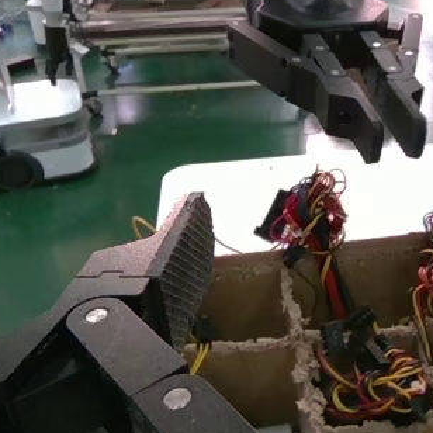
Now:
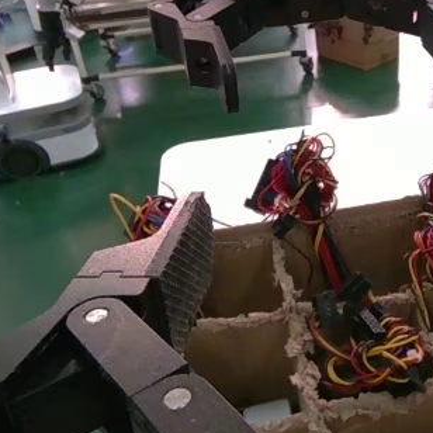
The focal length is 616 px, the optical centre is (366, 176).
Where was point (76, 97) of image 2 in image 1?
[75, 112]
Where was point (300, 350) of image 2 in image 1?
[306, 377]
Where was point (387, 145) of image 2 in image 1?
[386, 178]
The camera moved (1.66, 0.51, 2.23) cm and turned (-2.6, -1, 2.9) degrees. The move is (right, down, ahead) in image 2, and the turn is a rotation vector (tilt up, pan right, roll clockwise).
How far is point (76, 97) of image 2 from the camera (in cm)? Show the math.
Same point in image 1: (75, 112)
Lens distortion: small
With the camera's turn undone = (75, 112) rotated by (2.6, 1, -2.9) degrees = (83, 99)
Parallax in x = 83 − 76 = 7 px, too small to triangulate
Depth ≈ 245.6 cm
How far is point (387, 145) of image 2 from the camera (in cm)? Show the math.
Same point in image 1: (386, 178)
Lens distortion: small
With the camera's turn undone = (386, 178) rotated by (2.6, 1, -2.9) degrees = (396, 149)
Parallax in x = 396 − 387 = 9 px, too small to triangulate
Depth ≈ 110.0 cm
